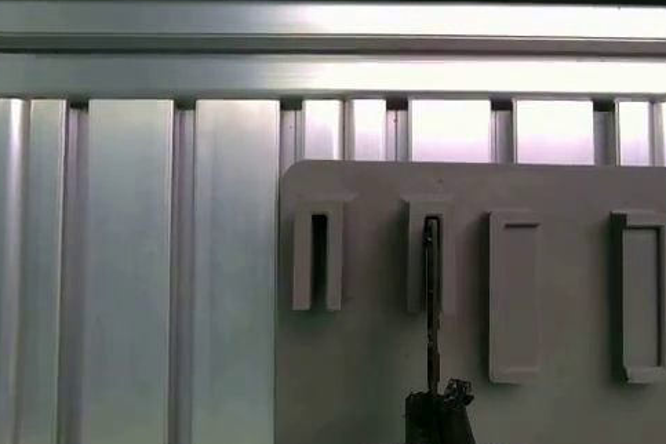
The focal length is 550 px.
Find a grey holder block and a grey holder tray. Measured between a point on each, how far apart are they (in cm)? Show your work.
Grey holder block: at (643, 246), depth ~ 19.0 cm
Grey holder tray: at (643, 323), depth ~ 18.8 cm
Offset in the image plane ~ 2.7 cm
Depth offset = 19.0 - 18.8 = 0.2 cm
Straight-line distance = sqrt(offset in the image plane**2 + depth offset**2) = sqrt(2.7**2 + 0.2**2) = 2.7 cm
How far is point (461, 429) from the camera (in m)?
0.137
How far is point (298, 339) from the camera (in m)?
0.195
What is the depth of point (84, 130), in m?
0.202
